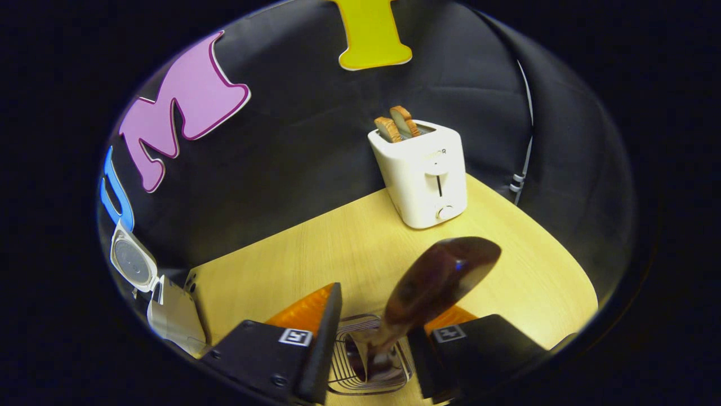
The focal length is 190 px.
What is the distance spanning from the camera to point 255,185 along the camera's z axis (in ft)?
1.110

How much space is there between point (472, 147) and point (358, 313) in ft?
1.564

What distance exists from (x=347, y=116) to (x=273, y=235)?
392 millimetres

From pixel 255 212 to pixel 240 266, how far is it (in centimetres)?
19.2

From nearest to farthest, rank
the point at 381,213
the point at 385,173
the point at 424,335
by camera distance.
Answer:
the point at 424,335 < the point at 385,173 < the point at 381,213

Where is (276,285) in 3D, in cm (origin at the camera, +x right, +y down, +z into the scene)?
(-17.4, 18.1, 31.6)

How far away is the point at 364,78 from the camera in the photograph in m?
0.257

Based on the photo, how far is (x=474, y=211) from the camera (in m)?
0.284

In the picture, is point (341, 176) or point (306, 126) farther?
point (341, 176)

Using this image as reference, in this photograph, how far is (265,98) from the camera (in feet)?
0.721

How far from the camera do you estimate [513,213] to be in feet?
0.779

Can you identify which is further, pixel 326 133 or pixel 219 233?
pixel 219 233

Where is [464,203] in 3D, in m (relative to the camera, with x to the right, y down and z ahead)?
(0.168, -0.009, 0.264)

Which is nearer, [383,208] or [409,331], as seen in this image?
[409,331]

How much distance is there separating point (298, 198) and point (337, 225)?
0.114 metres

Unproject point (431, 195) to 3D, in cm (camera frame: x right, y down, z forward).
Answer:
(9.9, -2.0, 24.5)

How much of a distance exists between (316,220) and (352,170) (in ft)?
0.560

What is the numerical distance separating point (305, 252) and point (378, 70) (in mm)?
450

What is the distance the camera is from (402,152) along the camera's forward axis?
215 mm

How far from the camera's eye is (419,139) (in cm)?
21.7

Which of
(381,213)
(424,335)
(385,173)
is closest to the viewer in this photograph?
(424,335)

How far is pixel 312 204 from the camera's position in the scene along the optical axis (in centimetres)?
43.0

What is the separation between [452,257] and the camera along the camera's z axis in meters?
0.056
